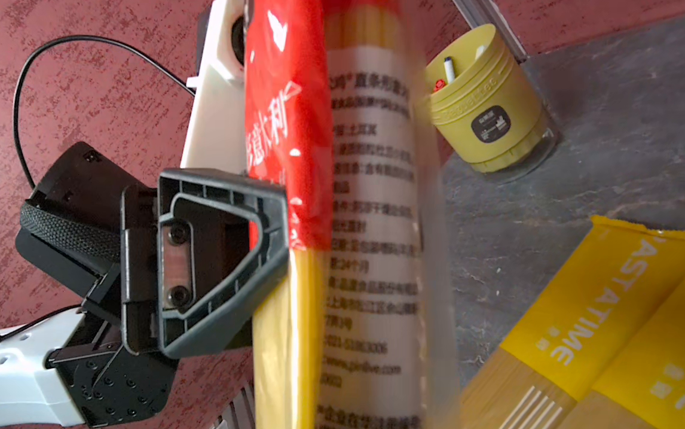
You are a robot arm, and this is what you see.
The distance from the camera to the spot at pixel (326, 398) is 8.3 cm.
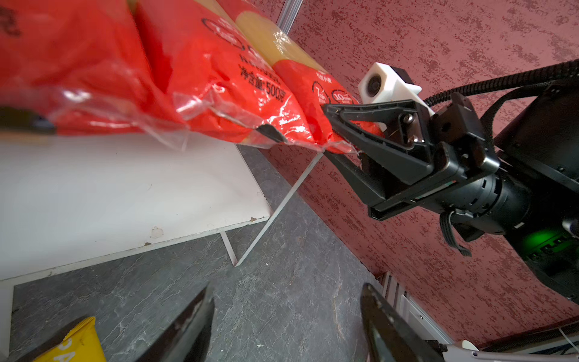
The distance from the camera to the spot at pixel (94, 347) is 23.6 cm.
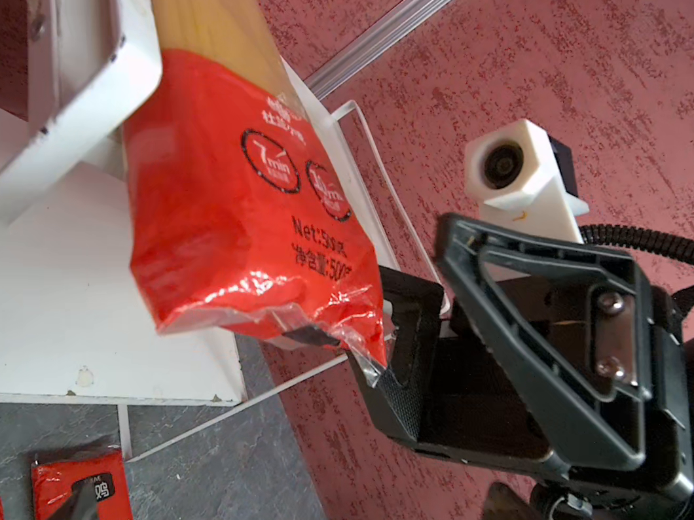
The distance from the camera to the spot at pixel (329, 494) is 78.4 cm.
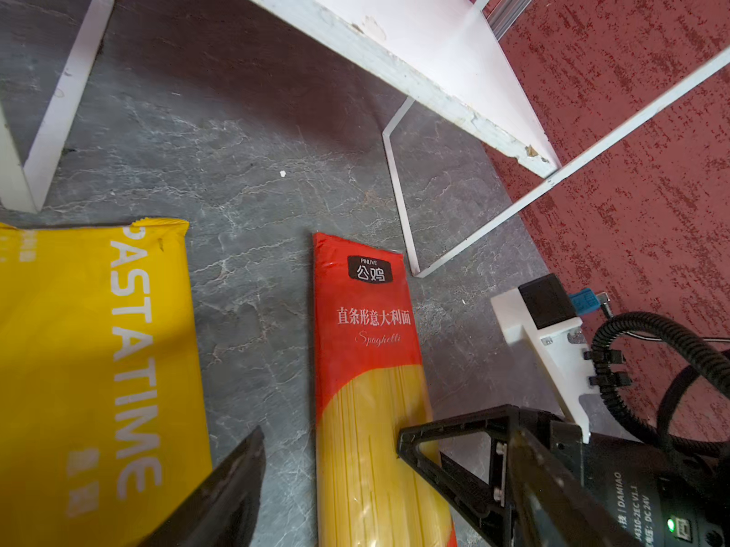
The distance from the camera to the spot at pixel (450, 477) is 18.4 cm.
